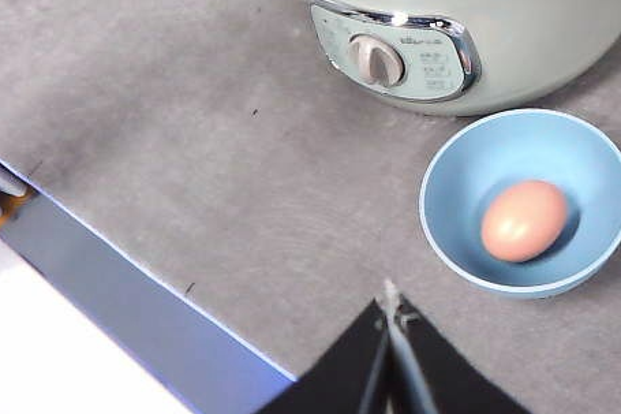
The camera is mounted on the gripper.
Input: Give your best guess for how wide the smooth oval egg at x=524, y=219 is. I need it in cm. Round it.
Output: approx. 6 centimeters
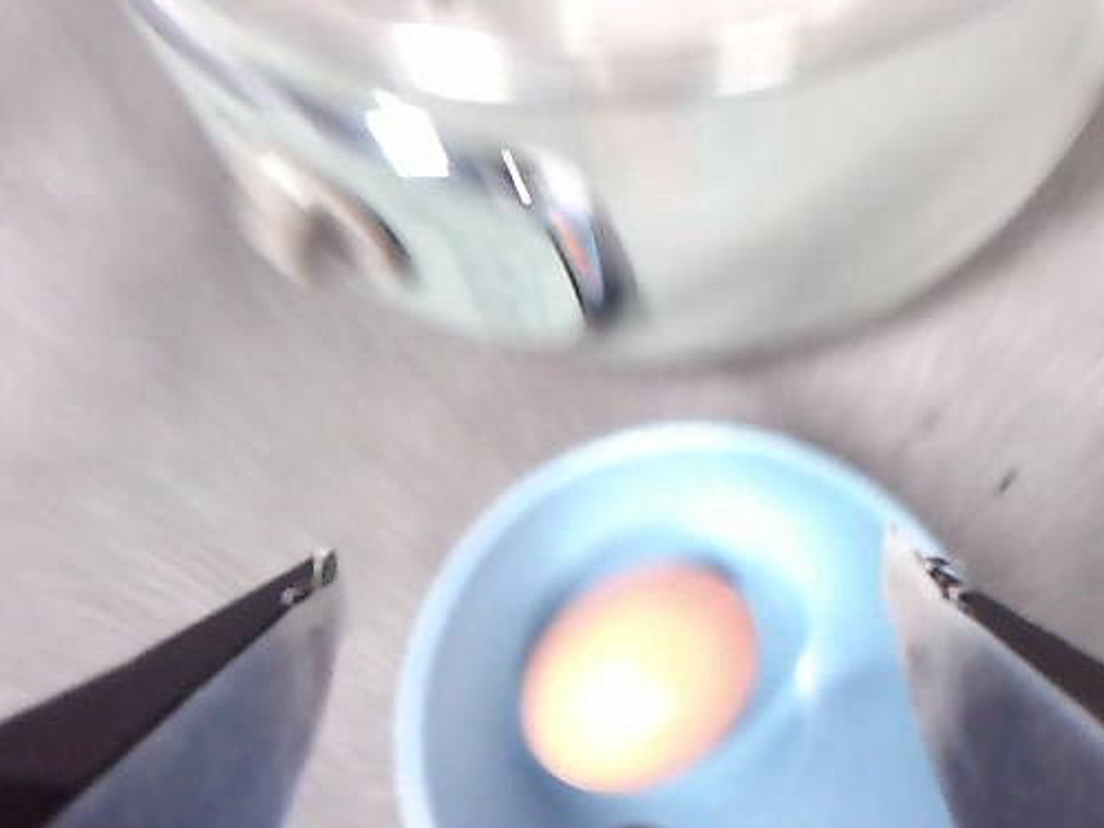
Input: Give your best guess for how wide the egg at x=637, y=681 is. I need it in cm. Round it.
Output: approx. 6 centimeters
